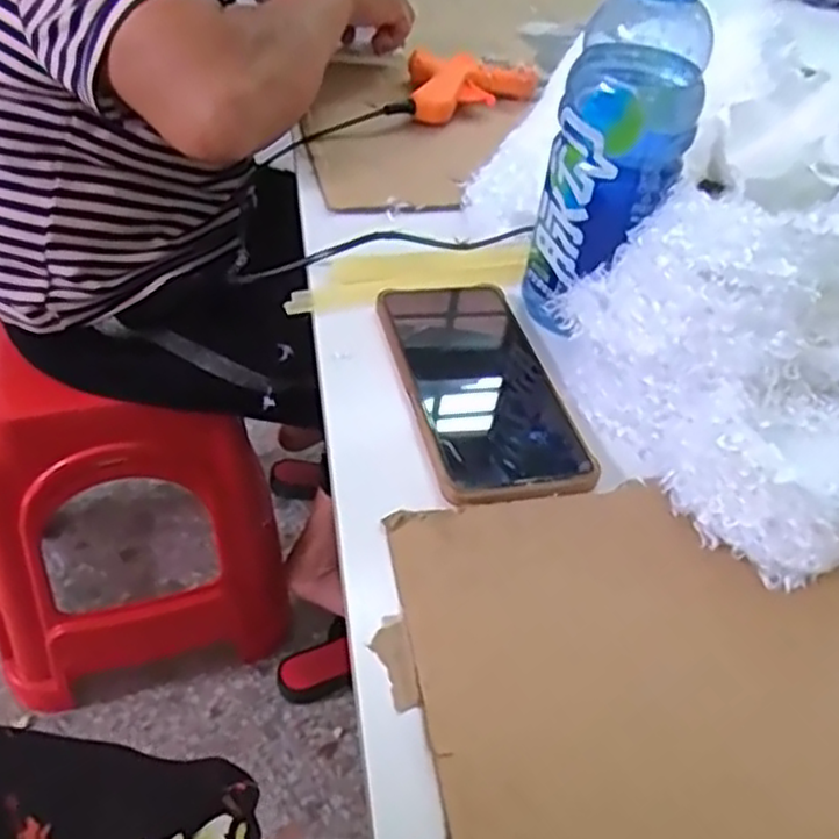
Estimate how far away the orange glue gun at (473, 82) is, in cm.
70.9
